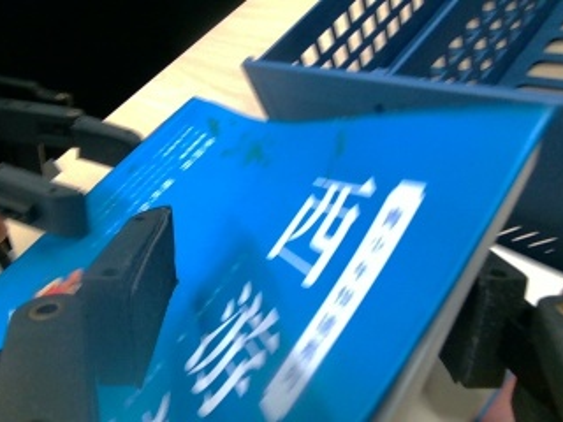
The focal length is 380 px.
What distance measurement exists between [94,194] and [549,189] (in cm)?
18.6

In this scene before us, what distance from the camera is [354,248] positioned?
9.4 cm

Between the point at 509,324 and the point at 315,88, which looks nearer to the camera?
the point at 509,324

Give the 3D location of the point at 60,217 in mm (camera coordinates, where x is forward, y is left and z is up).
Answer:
(144, 88, -2)

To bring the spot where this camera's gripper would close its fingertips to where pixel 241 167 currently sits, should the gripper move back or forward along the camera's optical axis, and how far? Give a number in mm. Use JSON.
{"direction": "forward", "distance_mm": 24}

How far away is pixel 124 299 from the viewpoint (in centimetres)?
6.3

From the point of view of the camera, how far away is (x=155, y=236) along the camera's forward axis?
79 millimetres

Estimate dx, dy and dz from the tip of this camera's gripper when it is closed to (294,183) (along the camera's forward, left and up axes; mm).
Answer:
(6, -5, 15)

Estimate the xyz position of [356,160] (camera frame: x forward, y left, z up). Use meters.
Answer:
(0.112, -0.021, 0.014)

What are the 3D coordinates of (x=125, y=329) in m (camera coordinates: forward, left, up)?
(0.065, 0.027, -0.021)

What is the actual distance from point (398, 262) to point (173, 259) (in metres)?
0.05

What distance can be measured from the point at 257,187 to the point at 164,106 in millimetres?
338

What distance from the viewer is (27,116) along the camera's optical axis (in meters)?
0.19

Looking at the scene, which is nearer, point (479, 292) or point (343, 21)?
point (479, 292)

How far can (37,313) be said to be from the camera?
5.8cm

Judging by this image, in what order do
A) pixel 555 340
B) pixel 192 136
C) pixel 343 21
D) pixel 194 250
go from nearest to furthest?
pixel 555 340 → pixel 194 250 → pixel 192 136 → pixel 343 21

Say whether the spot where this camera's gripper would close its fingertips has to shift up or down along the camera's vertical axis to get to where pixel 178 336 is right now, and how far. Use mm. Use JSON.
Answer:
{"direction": "down", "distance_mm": 28}

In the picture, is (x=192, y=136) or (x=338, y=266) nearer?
(x=338, y=266)

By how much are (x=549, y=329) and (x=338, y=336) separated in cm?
3.6

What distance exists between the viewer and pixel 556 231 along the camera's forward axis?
155 millimetres

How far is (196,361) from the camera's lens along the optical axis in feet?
0.31

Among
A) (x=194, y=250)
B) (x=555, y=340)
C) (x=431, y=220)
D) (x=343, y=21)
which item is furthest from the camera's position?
(x=343, y=21)

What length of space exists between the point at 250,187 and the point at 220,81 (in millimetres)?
312

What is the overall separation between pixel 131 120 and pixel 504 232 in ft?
1.29

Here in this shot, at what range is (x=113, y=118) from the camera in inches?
17.81

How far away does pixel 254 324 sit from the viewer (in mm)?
93

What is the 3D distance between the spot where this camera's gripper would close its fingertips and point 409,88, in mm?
78
